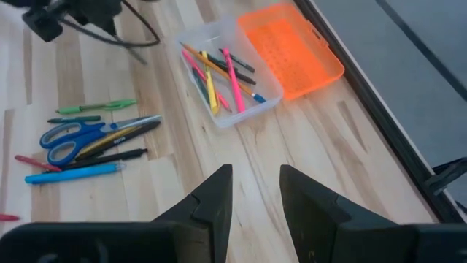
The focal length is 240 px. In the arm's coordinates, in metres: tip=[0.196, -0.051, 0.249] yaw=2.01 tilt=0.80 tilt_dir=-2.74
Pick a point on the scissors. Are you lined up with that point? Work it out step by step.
Scissors: pixel (74, 141)
Going straight down, the gripper lands at: (232, 222)
Error right in the picture ≈ -0.261 m
Error up in the picture ≈ 0.120 m
Picture right, in the arm's axes = (cos(yaw), sin(yaw)) = (cos(2.01), sin(2.01)) = (-0.425, 0.905)
Picture up, in the arm's axes = (-sin(yaw), cos(yaw)) = (-0.905, -0.425)
Move = error right · picture right + error up · picture up = -0.261 · (-0.425, 0.905) + 0.120 · (-0.905, -0.425) = (0.002, -0.287) m
New position = tip + move = (0.196, -0.051) + (0.002, -0.287) = (0.198, -0.338) m
Distance to move = √(0.002² + (-0.287)²) = 0.287 m
Lined up (within 0.02 m)? 0.287 ≥ 0.02, so no
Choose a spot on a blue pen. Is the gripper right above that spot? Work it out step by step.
Blue pen: pixel (93, 171)
Going straight down, the gripper lands at: (232, 222)
Error right in the picture ≈ -0.219 m
Error up in the picture ≈ 0.072 m
Picture right, in the arm's axes = (cos(yaw), sin(yaw)) = (cos(2.01), sin(2.01)) = (-0.425, 0.905)
Picture up, in the arm's axes = (-sin(yaw), cos(yaw)) = (-0.905, -0.425)
Move = error right · picture right + error up · picture up = -0.219 · (-0.425, 0.905) + 0.072 · (-0.905, -0.425) = (0.028, -0.229) m
New position = tip + move = (0.196, -0.051) + (0.028, -0.229) = (0.224, -0.280) m
Distance to move = √(0.028² + (-0.229)²) = 0.231 m
Lined up (within 0.02 m)? 0.231 ≥ 0.02, so no
